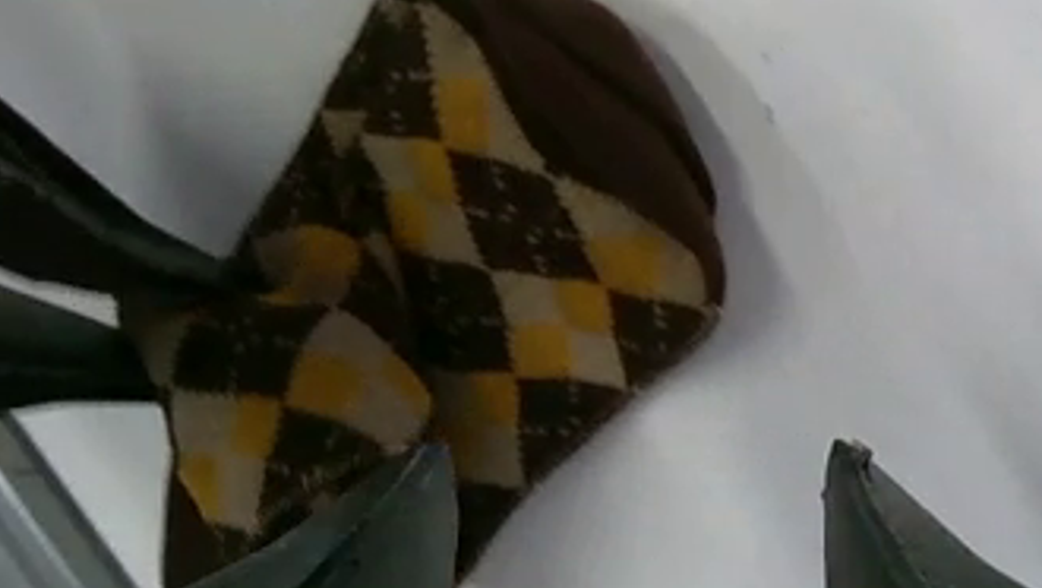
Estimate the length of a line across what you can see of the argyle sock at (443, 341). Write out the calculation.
Actual size ≈ 8.3 cm
Edges: (265, 198), (576, 447)
Size in pixels = √((576 − 265)² + (447 − 198)²) = 398 px
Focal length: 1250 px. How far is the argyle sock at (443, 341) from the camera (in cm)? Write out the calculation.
Distance from the camera = focal length × actual size / size in pixels = 1250 × 8.3 / 398 = 26.1 cm
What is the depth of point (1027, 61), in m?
0.21
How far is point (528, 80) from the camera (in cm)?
22.6
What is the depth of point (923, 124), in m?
0.22
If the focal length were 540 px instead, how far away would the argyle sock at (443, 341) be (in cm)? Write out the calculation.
Distance from the camera = focal length × actual size / size in pixels = 540 × 8.3 / 398 = 11.3 cm
